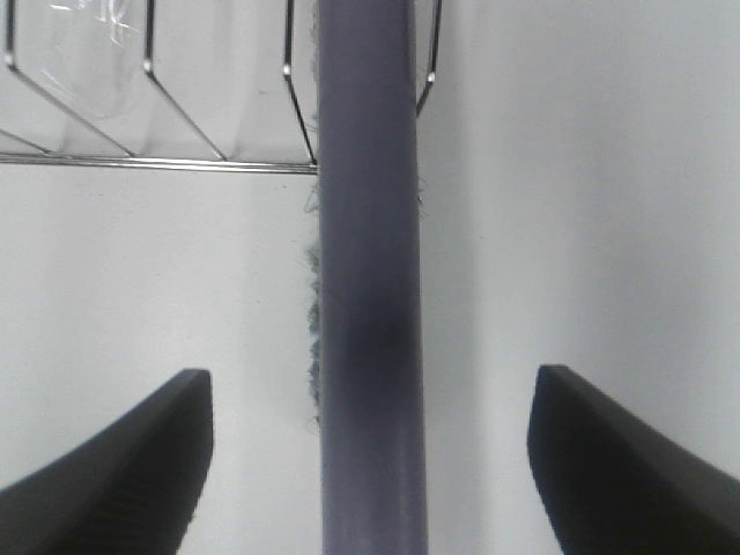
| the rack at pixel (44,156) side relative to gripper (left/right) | Left. |
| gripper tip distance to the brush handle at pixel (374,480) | 2.0 in. |
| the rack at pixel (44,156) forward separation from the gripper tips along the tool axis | 6.8 in. |
